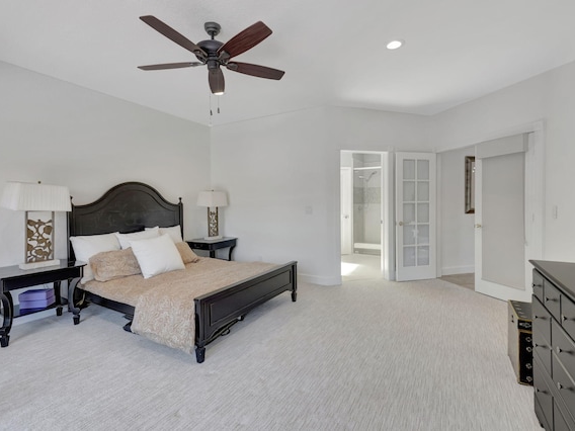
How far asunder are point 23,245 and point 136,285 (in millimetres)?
1426

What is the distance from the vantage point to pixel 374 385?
191 cm

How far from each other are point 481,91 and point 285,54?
2744mm

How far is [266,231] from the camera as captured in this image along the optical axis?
4.83 m

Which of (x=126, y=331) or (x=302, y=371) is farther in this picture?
(x=126, y=331)

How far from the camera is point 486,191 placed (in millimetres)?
3863

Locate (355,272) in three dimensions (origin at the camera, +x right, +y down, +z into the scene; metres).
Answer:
(1.26, 1.06, 5.11)

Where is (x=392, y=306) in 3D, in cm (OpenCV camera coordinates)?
(129, 112, 340)

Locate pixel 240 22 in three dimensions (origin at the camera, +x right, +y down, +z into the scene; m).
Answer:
(-0.38, -1.55, 2.20)

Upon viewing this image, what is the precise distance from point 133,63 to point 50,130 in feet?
4.32

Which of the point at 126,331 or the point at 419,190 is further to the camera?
the point at 419,190

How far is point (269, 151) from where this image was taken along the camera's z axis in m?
4.73

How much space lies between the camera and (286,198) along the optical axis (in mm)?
4621

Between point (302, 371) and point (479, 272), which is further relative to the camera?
point (479, 272)

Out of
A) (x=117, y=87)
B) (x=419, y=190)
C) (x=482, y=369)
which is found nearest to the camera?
(x=482, y=369)

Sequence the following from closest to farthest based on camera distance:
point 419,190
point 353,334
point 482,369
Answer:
point 482,369
point 353,334
point 419,190

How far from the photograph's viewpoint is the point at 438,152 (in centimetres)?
453

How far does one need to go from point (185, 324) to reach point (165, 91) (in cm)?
296

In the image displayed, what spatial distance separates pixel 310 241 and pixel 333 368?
243 cm

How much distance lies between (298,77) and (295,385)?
3.09m

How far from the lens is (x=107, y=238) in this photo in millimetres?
3407

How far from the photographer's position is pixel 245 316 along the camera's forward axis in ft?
10.2

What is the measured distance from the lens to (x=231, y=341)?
2.55 m
